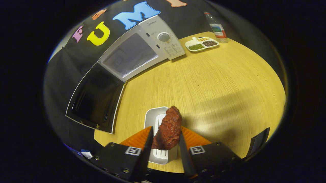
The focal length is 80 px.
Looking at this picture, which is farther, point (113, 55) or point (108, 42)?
point (108, 42)

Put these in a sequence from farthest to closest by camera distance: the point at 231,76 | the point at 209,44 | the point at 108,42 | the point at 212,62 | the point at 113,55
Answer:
the point at 108,42 → the point at 113,55 → the point at 209,44 → the point at 212,62 → the point at 231,76

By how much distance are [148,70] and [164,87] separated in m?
0.196

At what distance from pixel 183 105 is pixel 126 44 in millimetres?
365

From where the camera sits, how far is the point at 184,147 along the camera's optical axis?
78mm

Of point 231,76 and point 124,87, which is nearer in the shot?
point 231,76

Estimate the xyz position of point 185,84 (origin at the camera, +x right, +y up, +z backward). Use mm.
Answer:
(61, 39, -250)

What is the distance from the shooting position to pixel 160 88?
0.299 meters

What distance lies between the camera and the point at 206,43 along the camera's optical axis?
0.277 meters

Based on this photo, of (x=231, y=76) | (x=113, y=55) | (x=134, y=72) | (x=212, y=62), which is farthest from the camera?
(x=134, y=72)

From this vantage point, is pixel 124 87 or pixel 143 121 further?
pixel 124 87

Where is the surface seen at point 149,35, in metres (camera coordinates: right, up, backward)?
(-0.060, 0.256, -0.232)

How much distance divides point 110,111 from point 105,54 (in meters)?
0.326

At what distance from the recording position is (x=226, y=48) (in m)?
0.215

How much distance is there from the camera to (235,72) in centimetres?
16.9

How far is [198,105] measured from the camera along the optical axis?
0.639 ft

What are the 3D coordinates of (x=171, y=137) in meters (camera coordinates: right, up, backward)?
(0.008, -0.071, -0.107)

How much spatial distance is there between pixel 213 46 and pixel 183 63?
0.171 m

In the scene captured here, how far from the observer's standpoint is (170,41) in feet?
0.804

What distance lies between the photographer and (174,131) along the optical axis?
112mm

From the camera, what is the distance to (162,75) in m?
0.331

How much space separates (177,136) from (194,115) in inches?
3.89

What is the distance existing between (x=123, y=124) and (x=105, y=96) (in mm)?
188
